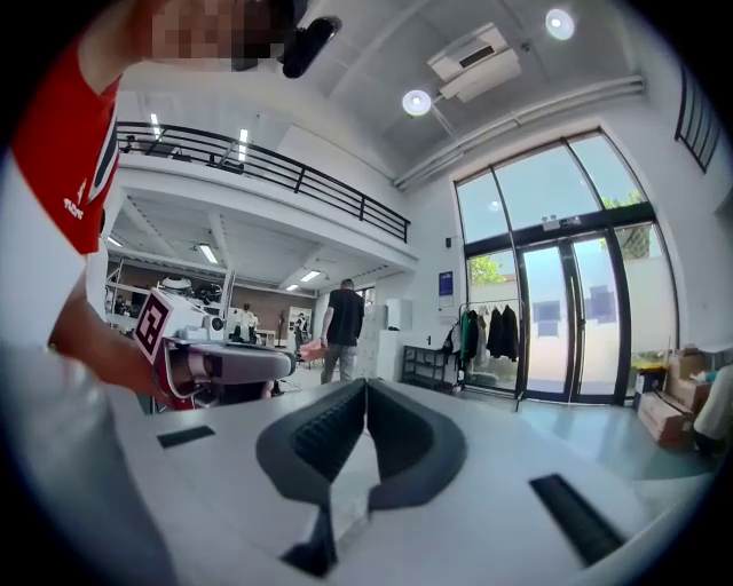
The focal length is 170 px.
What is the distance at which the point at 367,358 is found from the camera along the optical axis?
3950mm

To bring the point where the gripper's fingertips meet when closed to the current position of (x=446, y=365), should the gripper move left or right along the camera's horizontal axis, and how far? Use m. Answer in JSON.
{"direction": "right", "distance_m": 1.374}

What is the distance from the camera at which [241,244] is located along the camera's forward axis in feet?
10.64

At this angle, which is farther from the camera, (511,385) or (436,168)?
(436,168)

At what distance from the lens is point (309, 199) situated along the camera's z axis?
7.827 ft

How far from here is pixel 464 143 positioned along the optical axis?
261.4cm

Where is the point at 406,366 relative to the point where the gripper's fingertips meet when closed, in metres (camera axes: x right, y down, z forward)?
(0.785, 1.460, 3.259)

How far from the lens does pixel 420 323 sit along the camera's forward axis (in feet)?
11.04

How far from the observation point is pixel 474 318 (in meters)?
2.39

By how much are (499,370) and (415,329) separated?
1752mm

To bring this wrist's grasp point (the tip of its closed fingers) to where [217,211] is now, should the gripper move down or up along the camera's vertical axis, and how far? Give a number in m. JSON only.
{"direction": "up", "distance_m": 1.202}

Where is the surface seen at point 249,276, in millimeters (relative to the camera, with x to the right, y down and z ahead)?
(-4399, -637, 5638)

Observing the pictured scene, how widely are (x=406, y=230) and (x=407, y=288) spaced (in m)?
1.44

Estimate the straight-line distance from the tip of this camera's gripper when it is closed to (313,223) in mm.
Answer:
2746

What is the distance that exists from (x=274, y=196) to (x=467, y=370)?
4.19m

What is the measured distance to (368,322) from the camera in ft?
13.68

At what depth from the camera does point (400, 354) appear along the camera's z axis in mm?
3345

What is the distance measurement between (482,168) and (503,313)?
10.347 feet

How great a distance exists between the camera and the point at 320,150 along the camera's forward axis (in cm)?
289.9

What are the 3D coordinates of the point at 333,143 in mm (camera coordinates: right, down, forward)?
(-761, -3324, 3081)

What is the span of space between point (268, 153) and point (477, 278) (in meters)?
4.20

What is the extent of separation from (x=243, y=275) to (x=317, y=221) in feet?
15.80

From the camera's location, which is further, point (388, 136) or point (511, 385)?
point (388, 136)

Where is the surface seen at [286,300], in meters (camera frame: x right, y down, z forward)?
(-3.430, 0.289, 6.891)

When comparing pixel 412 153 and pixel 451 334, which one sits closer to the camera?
pixel 451 334
